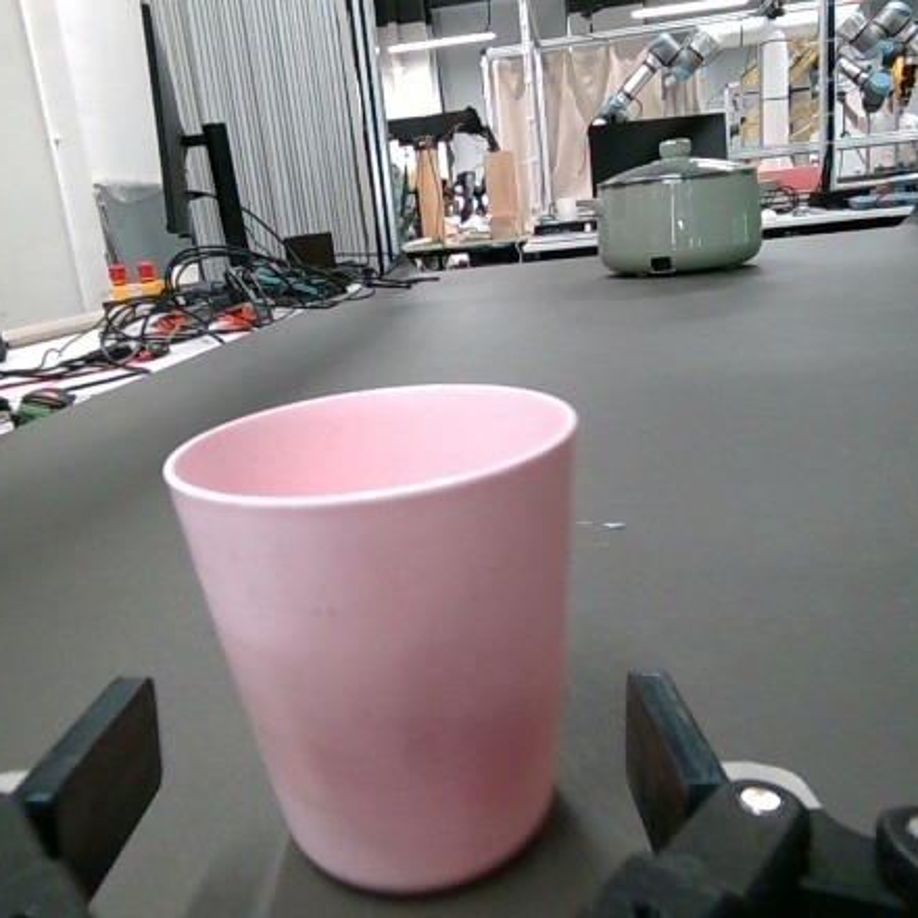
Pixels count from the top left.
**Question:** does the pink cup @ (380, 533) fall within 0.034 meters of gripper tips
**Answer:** nope

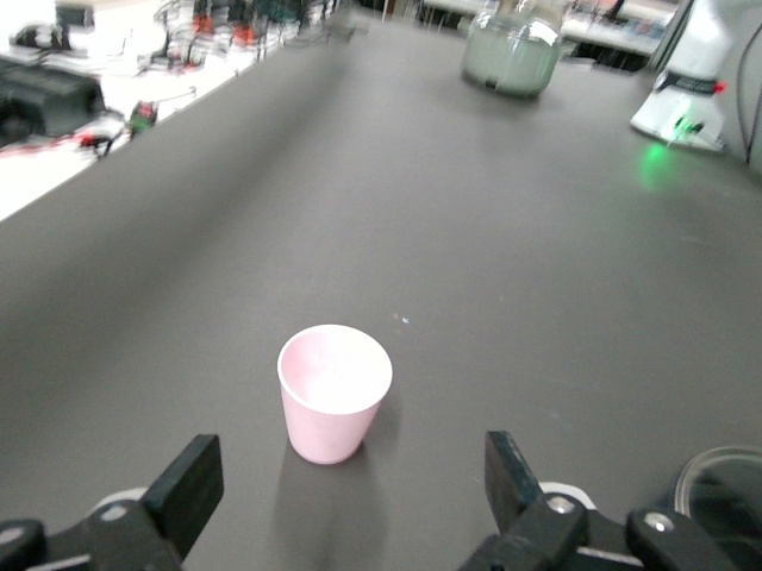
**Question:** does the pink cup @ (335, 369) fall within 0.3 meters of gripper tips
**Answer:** yep

